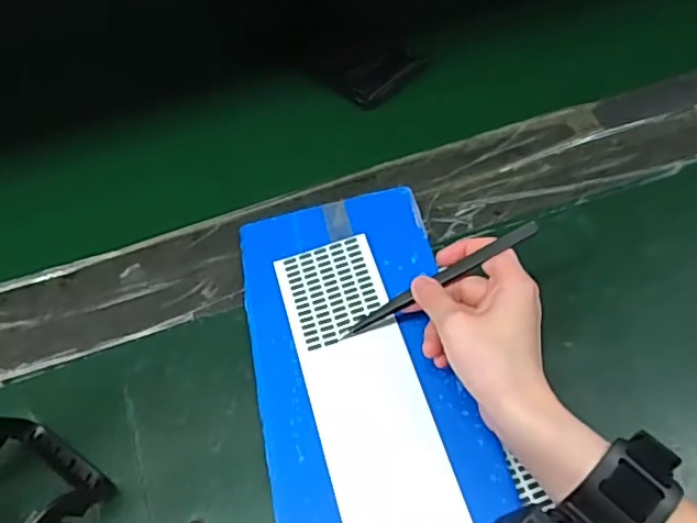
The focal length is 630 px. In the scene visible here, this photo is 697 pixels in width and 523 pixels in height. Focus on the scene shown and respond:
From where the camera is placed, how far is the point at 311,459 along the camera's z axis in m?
0.358

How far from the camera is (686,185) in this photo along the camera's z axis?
1.500 feet

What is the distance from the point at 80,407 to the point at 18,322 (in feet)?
0.290

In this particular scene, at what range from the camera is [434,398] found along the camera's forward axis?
37.0 cm

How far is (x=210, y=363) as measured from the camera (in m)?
0.401

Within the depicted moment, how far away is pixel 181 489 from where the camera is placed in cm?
35.9

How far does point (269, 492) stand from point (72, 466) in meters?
0.120

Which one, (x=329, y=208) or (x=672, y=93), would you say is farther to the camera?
(x=672, y=93)

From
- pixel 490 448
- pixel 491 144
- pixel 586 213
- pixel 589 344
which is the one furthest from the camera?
pixel 491 144

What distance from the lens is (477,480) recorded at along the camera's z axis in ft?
1.123

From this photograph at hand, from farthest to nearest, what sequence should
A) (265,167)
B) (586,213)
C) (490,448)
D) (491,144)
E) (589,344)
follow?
(265,167), (491,144), (586,213), (589,344), (490,448)

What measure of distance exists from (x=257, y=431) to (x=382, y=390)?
3.06 inches

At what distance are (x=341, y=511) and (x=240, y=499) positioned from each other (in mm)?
58

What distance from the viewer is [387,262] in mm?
426

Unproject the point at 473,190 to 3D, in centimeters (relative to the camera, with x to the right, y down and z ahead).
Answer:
(9.3, -5.3, 46.9)

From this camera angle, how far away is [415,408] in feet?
1.211

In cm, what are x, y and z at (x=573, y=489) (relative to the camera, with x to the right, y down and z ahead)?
(10.7, 10.8, 29.8)

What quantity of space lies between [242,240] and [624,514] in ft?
0.951

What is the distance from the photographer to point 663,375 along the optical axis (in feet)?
1.232

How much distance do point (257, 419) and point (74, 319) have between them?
0.516ft

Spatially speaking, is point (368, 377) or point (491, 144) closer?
point (368, 377)

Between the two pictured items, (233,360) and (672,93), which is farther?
(672,93)

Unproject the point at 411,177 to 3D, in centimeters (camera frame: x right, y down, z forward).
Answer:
(4.9, -6.5, 48.3)
